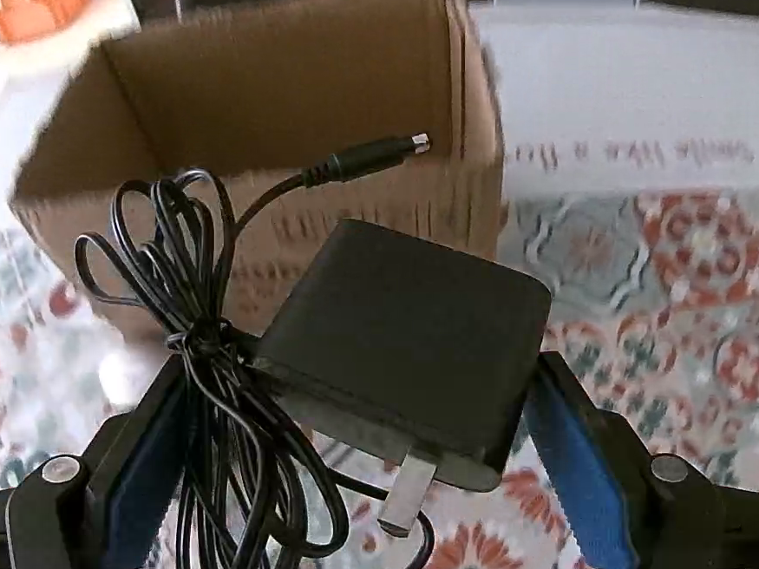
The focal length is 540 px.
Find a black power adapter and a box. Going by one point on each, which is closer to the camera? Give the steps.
Black power adapter: at (402, 344), depth ≈ 10.0 cm
Box: at (252, 94), depth ≈ 34.5 cm
Comparison: 10.0 < 34.5
Closer to the camera: black power adapter
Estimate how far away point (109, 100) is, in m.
0.321
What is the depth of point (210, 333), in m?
0.106
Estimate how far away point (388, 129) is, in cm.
37.0
